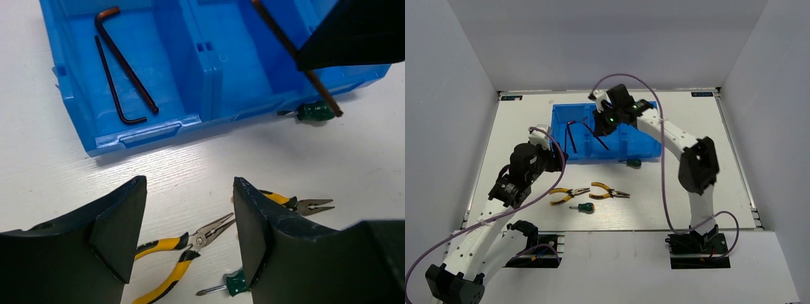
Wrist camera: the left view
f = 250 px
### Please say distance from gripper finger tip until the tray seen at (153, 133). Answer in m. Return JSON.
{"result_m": 0.161}

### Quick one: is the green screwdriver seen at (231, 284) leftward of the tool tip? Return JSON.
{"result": false}

